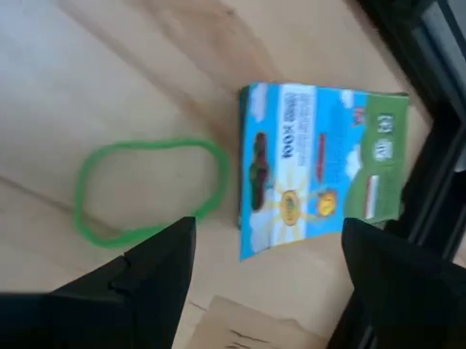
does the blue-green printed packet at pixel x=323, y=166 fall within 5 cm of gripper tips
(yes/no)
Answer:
No.
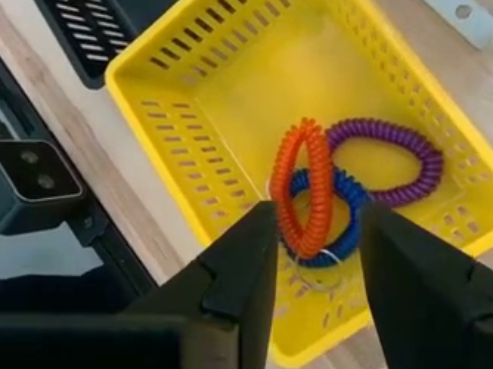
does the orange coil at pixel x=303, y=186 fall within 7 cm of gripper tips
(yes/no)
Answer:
No.
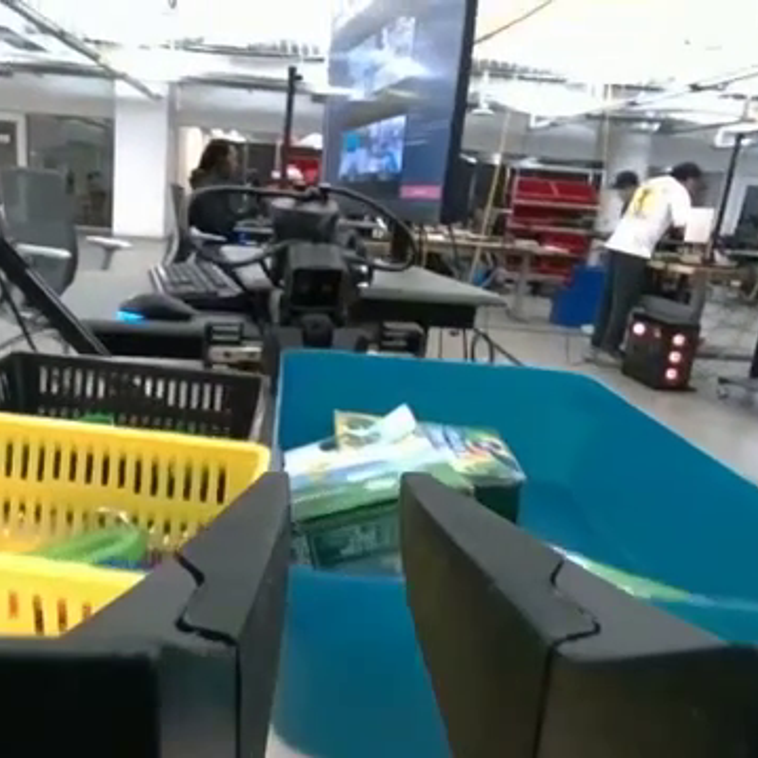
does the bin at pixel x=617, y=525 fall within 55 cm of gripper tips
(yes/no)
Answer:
Yes.
